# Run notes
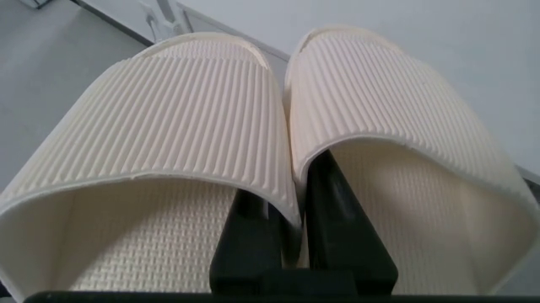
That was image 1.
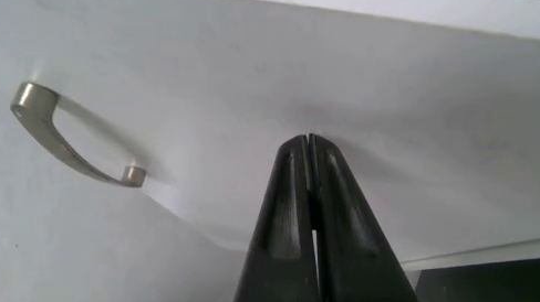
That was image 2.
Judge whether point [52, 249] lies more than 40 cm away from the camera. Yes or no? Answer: yes
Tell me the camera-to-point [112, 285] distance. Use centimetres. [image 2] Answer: It's roughly 86.8 cm from the lens.
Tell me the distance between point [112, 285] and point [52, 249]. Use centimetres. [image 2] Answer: Estimated: 17.6 cm.
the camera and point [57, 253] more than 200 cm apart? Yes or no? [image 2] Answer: no
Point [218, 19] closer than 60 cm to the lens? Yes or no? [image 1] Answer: yes
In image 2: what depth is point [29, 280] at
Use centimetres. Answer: 88.1 cm from the camera.
